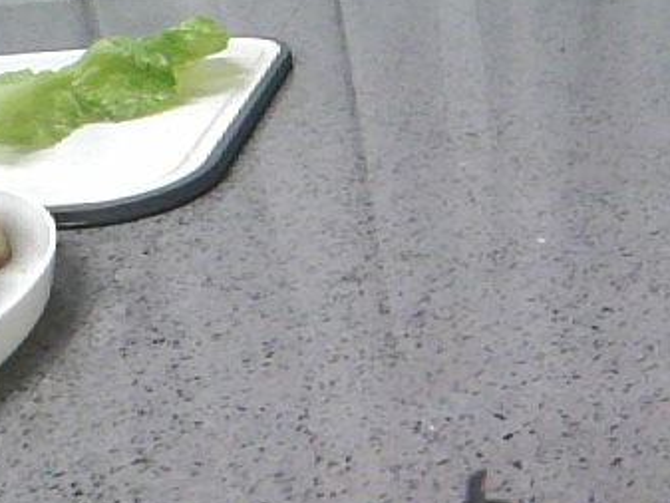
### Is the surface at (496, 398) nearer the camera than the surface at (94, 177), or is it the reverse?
The surface at (496, 398)

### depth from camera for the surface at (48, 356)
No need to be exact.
12 inches

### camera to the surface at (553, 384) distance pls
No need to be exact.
10 inches

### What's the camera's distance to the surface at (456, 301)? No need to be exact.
12 inches

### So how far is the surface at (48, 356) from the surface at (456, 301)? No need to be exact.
5 inches

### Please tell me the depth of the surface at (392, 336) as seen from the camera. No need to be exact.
11 inches

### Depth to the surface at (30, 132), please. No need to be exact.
18 inches

